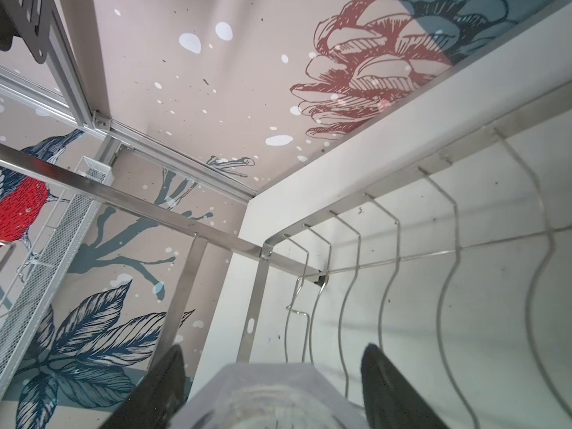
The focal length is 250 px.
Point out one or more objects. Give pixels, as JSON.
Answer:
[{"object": "wavy wires", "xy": [398, 241]}, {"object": "clear glass tumbler", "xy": [267, 400]}]

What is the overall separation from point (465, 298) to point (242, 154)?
19.21 inches

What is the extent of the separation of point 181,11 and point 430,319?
1.320 feet

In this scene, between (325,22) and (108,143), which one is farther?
(108,143)

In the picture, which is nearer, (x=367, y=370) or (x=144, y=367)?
(x=367, y=370)

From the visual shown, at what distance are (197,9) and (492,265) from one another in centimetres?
37.9

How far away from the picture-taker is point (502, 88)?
195mm

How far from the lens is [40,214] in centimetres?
52.0

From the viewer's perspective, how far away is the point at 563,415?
11.5 centimetres

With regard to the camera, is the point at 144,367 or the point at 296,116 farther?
the point at 144,367

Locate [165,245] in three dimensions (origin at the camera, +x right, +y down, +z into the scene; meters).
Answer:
(-0.305, 0.074, 0.628)

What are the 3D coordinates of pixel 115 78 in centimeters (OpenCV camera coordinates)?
(-31.4, -23.4, 44.8)

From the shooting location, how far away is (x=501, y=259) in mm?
155

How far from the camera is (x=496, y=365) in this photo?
0.458ft

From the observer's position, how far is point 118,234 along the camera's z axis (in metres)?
0.584

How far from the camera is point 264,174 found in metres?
0.622

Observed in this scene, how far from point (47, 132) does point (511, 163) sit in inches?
31.00

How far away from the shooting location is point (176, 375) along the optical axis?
8.2cm
